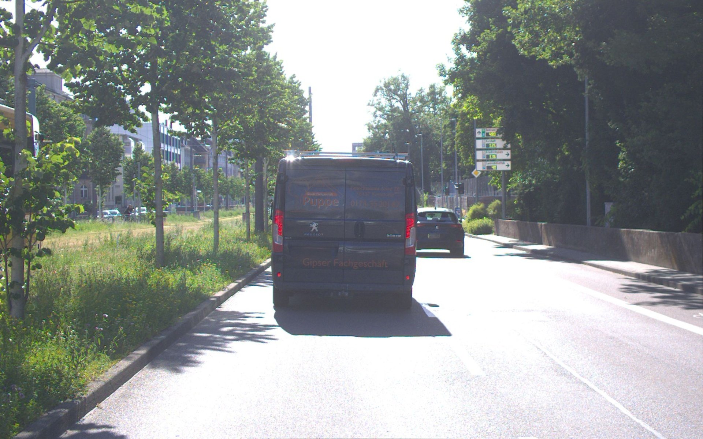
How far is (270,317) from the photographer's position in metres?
16.5

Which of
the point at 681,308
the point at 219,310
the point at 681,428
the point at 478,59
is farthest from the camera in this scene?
the point at 478,59

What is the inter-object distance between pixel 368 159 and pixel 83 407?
36.5 feet

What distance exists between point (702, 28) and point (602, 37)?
17.8 feet

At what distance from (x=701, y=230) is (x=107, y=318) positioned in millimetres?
20842

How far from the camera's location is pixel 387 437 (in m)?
8.21

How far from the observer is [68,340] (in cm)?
1102

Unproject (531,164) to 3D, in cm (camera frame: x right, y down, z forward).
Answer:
(978, -269, 6737)

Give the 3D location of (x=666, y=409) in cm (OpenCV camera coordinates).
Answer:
(242, 148, 958)

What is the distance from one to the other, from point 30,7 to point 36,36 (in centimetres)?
37

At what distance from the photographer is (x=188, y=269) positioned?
2183cm

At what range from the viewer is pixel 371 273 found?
55.3 ft

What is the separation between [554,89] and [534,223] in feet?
28.9

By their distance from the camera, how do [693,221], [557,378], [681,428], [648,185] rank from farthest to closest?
[648,185]
[693,221]
[557,378]
[681,428]

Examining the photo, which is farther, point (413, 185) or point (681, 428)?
point (413, 185)

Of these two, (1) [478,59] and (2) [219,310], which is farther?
(1) [478,59]

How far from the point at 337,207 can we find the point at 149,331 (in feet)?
15.2

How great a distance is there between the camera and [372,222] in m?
16.9

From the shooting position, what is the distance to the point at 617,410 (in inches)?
376

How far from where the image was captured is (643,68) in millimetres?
29868

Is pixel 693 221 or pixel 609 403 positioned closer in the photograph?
pixel 609 403

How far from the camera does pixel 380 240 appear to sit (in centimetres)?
1688

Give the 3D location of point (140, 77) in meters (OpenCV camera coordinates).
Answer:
(-3.82, -2.52, 23.03)
